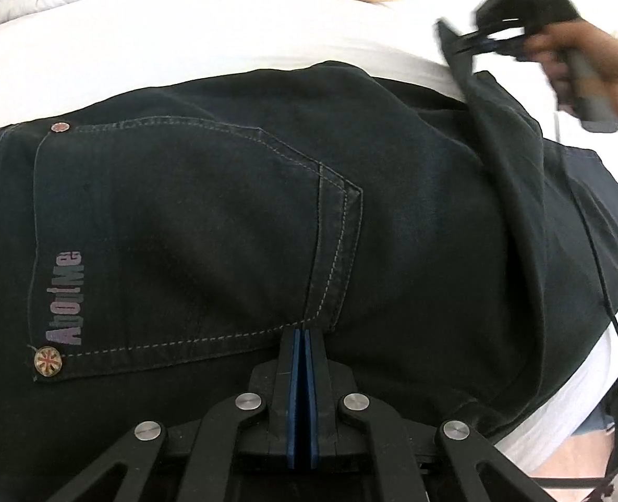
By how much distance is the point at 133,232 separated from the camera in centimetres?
11.4

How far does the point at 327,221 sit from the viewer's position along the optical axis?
139mm

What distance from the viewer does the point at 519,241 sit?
0.149m

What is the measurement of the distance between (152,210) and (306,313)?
0.243 ft

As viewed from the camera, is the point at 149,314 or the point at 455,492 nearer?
the point at 455,492

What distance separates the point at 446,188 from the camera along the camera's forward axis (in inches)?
6.30

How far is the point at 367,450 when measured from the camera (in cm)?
6.3

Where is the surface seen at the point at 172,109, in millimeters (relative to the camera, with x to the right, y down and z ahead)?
(-71, -75, 147)

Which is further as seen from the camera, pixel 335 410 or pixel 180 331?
pixel 180 331

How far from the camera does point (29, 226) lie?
9.7cm

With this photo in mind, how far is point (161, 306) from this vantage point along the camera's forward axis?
11.1 centimetres

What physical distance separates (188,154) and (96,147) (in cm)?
4.7

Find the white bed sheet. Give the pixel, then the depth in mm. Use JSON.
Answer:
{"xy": [205, 41], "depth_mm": 274}

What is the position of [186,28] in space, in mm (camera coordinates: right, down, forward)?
(-145, -271, 302)

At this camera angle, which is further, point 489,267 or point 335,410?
point 489,267

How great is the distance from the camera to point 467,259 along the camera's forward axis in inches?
5.68

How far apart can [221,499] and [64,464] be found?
8.1cm
